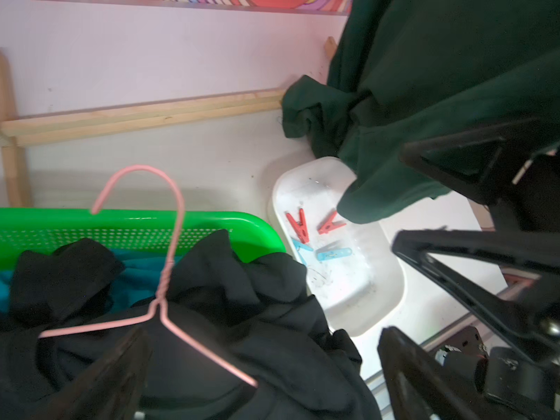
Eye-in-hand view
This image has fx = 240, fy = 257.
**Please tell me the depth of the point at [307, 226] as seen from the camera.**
42.1 centimetres

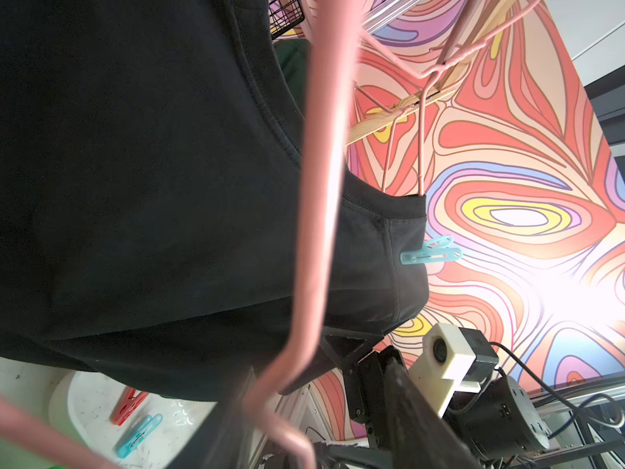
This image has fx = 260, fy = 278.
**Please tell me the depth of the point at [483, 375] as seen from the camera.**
21.7 centimetres

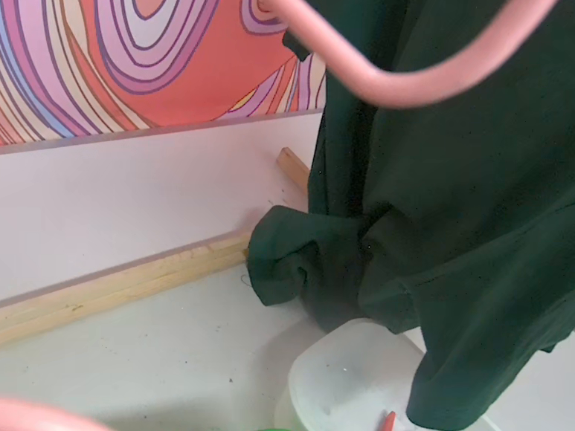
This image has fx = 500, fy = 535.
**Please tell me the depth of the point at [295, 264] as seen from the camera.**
54.2 centimetres

